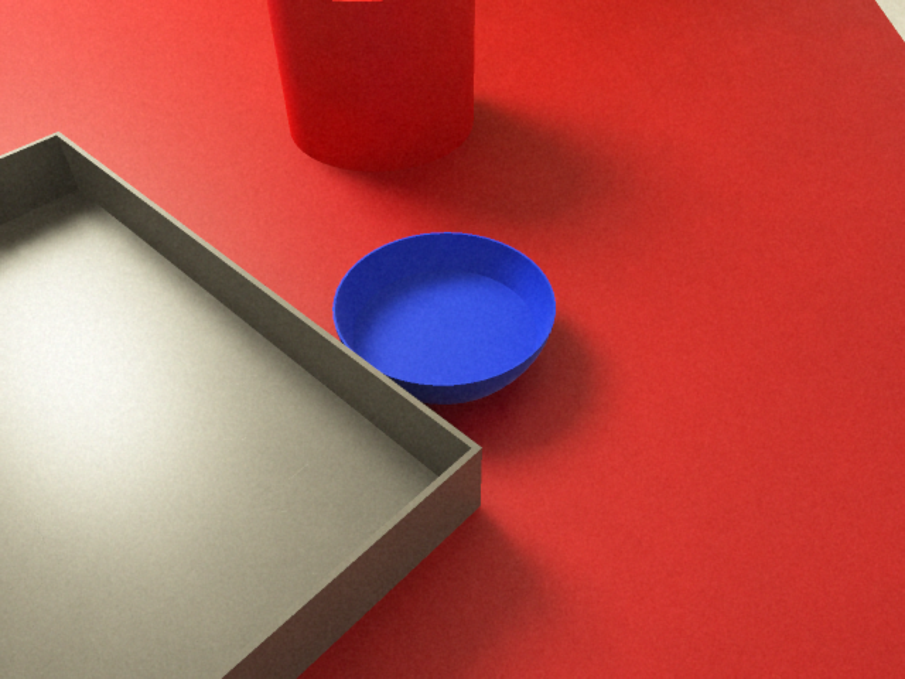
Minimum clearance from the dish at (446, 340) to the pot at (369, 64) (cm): 9.6
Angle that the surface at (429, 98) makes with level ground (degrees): 90
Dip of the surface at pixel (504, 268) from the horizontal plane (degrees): 68
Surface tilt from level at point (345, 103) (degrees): 90
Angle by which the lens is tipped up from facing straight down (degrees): 44
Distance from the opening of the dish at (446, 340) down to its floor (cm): 1.9
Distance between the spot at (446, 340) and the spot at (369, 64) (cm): 16.8
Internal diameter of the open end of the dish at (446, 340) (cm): 10.1
